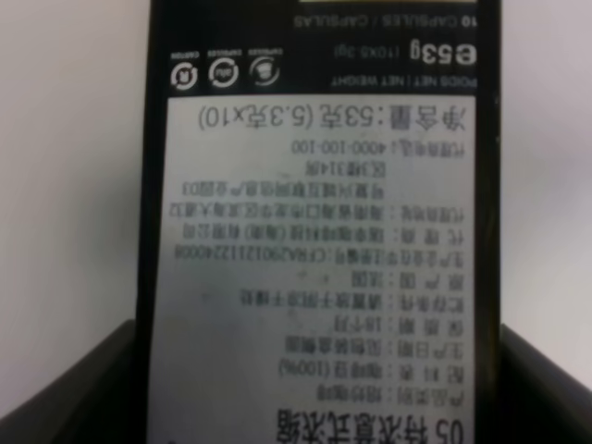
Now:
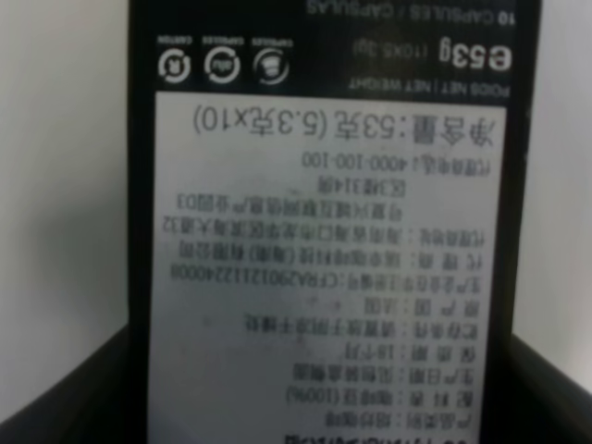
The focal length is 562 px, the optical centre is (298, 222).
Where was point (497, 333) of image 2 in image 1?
on the gripper
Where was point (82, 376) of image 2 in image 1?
on the gripper
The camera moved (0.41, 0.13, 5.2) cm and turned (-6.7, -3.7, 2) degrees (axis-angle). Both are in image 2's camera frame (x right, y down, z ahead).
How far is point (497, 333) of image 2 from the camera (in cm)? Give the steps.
In image 1: it moves with the camera, so can't triangulate
Depth ≈ 10.7 cm
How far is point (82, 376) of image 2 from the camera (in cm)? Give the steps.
In image 1: it moves with the camera, so can't triangulate
Depth ≈ 9.4 cm
